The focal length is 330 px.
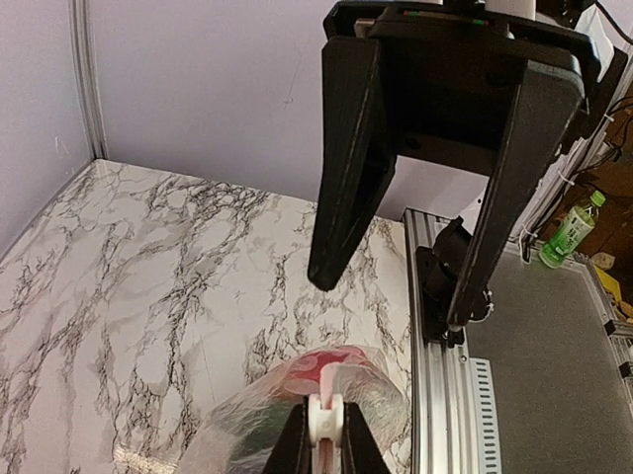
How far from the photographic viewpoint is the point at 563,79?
0.213ft

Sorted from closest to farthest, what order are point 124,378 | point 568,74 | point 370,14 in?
point 568,74 → point 370,14 → point 124,378

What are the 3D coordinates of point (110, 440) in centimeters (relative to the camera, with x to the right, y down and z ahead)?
(-24.5, 22.8, 28.6)

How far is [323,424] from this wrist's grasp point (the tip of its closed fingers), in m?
0.014

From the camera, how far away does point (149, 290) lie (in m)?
0.441

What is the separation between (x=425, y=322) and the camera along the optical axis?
19.28 inches

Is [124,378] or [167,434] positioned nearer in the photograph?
[167,434]

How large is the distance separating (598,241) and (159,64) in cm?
281.7

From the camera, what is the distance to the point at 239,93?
21.91 inches

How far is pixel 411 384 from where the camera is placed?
16.47 inches

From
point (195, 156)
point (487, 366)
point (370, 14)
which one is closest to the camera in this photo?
point (370, 14)

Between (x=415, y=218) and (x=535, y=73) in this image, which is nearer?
(x=535, y=73)

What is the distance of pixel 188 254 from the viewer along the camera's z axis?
504mm

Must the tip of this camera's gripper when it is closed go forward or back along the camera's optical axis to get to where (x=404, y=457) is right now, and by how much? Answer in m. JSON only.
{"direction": "forward", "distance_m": 0.249}

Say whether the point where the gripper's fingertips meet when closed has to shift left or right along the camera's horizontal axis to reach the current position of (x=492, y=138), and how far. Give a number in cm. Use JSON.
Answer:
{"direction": "right", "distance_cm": 5.8}

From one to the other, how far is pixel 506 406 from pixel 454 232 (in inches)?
10.91

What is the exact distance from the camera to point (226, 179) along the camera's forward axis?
0.688 metres

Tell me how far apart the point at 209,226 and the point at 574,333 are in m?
0.739

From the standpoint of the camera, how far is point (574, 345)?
50.7 cm

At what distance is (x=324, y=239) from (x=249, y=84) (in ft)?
1.802

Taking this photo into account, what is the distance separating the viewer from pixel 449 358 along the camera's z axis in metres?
0.455

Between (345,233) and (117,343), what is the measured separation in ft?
1.361

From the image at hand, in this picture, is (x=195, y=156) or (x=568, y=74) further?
(x=195, y=156)

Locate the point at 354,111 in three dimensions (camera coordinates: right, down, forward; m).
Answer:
(0.009, -0.038, 0.091)

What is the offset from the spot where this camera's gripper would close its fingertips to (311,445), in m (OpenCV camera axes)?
(-0.004, 0.000, -0.016)

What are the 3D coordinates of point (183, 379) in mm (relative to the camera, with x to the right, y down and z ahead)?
(-171, 167, 364)

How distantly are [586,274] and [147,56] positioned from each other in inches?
43.89
